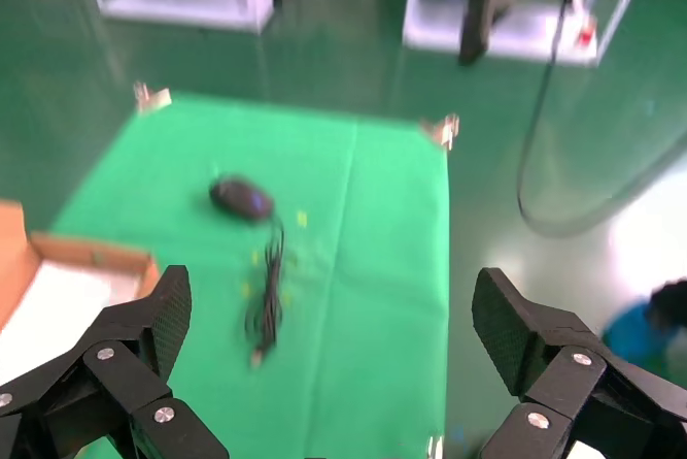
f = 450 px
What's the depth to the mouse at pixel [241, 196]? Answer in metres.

Around 0.678 metres

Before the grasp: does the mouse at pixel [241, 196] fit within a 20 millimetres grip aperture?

No

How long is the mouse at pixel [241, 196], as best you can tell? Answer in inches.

Around 4.1 inches

